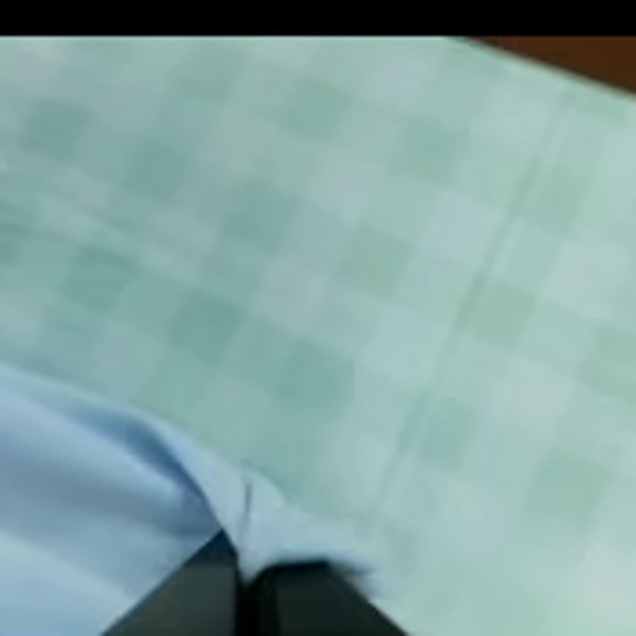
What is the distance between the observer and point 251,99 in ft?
1.804

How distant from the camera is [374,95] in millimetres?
543

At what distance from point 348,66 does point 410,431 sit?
0.237 m

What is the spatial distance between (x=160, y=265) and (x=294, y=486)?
6.48 inches

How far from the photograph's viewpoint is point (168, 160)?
545mm

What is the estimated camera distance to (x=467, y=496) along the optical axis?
481 millimetres

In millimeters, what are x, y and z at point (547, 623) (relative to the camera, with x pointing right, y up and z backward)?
(127, -169, -460)

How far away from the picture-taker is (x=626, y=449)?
483mm

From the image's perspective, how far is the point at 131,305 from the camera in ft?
1.715

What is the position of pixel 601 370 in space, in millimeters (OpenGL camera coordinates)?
(163, -31, -495)

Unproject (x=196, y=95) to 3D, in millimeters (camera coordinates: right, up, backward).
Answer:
(-80, 146, -553)

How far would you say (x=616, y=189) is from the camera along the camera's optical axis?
518 mm

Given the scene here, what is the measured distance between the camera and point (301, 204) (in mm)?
534

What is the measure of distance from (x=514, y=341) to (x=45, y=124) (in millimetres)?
337

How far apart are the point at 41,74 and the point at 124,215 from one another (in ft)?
0.385

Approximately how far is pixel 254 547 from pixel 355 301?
349 millimetres

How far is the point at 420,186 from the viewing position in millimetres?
531

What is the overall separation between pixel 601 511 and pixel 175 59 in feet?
1.268
